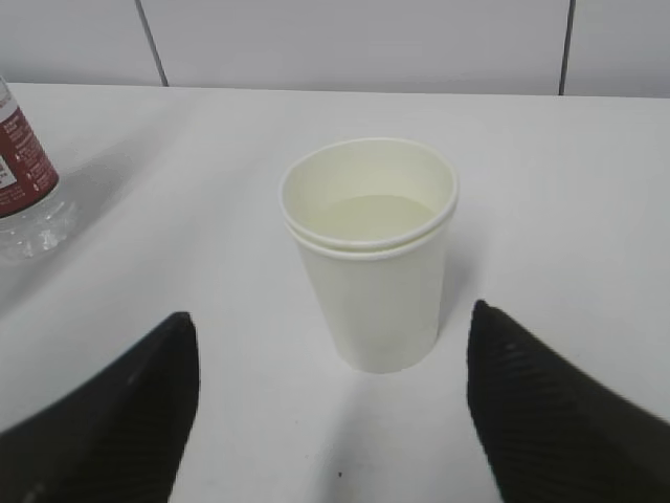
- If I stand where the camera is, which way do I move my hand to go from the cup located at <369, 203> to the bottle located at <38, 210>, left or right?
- Left.
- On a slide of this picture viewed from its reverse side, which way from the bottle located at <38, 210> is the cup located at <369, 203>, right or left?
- Left.
